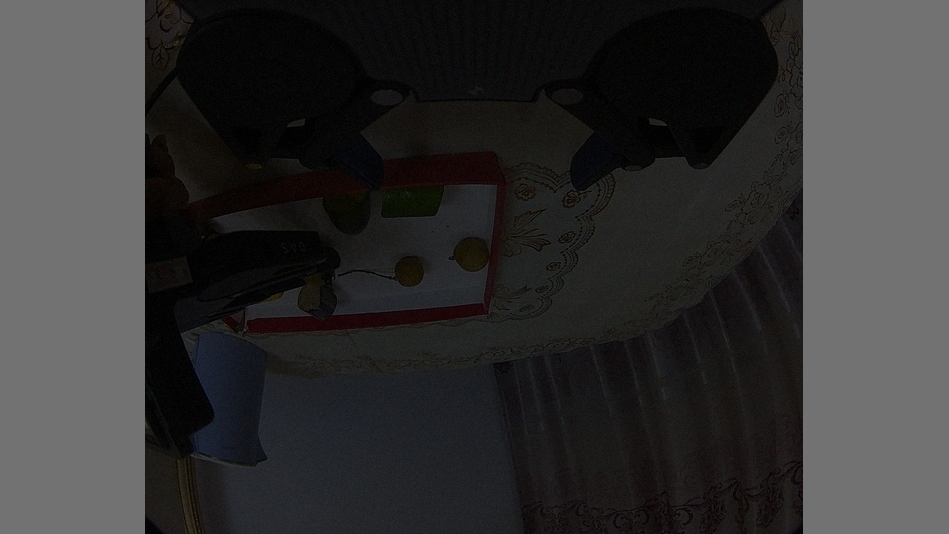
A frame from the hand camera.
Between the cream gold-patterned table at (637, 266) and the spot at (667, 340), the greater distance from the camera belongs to the spot at (667, 340).
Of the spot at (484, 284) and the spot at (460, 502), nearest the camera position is the spot at (484, 284).
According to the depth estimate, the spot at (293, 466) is 78 centimeters from the camera.
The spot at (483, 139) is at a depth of 19 centimeters.
